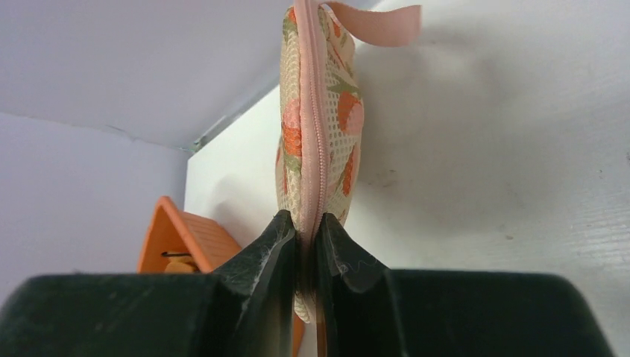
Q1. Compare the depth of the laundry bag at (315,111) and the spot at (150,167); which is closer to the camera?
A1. The nearer one is the laundry bag at (315,111).

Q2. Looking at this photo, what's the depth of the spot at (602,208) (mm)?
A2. It's 188 mm away.

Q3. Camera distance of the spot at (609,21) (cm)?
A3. About 20.1 cm.

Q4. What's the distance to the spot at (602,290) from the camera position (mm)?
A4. Its depth is about 182 mm.

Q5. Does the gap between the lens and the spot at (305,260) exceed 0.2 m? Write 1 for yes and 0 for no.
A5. 0

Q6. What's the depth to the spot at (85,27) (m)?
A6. Close to 0.428 m.

